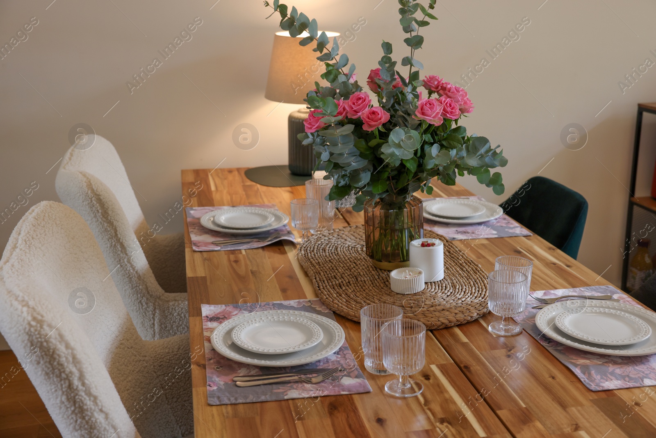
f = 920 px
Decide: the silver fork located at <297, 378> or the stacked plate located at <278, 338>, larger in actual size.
stacked plate
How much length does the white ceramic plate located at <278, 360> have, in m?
0.26
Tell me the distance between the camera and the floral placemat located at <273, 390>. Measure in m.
1.69
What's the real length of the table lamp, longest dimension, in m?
0.48
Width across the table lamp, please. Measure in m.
0.21
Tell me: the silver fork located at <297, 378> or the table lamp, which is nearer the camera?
silver fork
